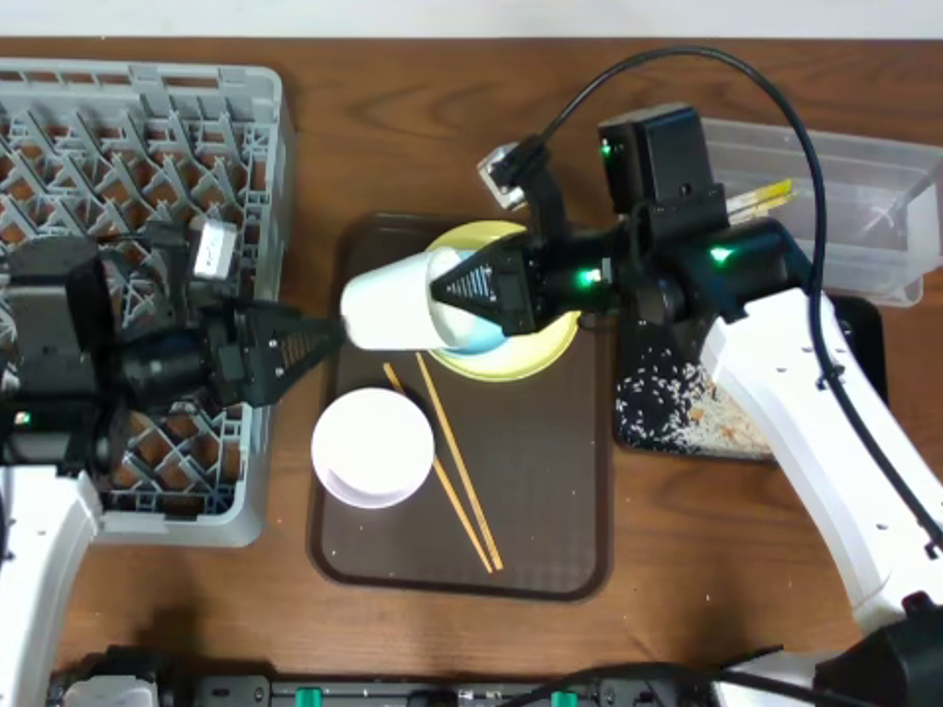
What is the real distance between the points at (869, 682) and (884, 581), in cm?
5.0
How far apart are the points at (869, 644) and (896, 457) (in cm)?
9.3
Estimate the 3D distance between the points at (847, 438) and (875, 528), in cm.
4.7
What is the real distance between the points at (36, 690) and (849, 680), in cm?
41.3
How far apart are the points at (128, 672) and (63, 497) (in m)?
0.232
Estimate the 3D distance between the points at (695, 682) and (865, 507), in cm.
33.0
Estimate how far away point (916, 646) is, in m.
0.395
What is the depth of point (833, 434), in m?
0.456
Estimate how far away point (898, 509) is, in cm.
43.1
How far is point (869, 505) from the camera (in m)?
0.435
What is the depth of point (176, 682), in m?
0.714
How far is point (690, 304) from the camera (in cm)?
52.3
